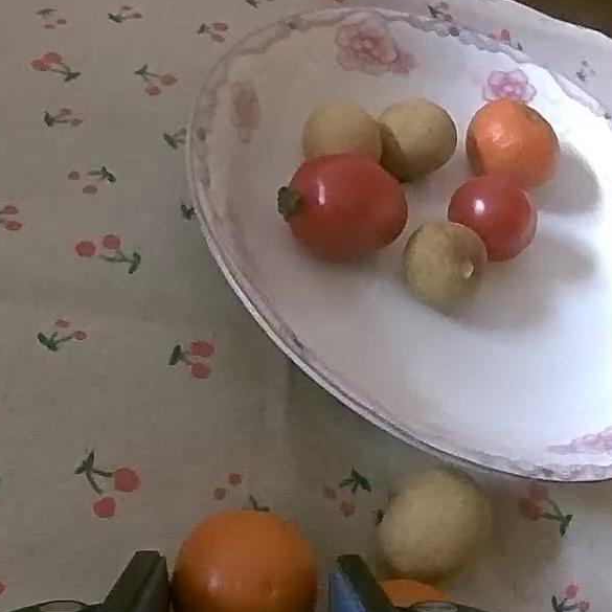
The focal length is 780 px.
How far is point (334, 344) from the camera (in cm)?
21.4
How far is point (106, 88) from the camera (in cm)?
25.8
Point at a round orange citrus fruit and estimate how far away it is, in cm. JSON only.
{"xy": [244, 581], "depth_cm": 14.5}
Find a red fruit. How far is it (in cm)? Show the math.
Pixel: (342, 207)
Opposite edges: (315, 158), (372, 253)
Size in pixels = √((372 − 315)² + (253 − 158)²) = 111 px
Physical size ≈ 3.2 cm
Depth = focal length × physical size ÷ size in pixels = 780 × 3.2 ÷ 111 = 22.5 cm
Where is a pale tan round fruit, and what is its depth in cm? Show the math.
Pixel: (435, 528)
Opposite edges: (392, 572), (472, 481)
Size in pixels = √((472 − 392)² + (572 − 481)²) = 121 px
Physical size ≈ 3.0 cm
Depth = focal length × physical size ÷ size in pixels = 780 × 3.0 ÷ 121 = 19.3 cm
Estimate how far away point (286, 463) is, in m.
0.21
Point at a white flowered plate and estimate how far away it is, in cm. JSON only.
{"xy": [581, 363], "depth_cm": 23.8}
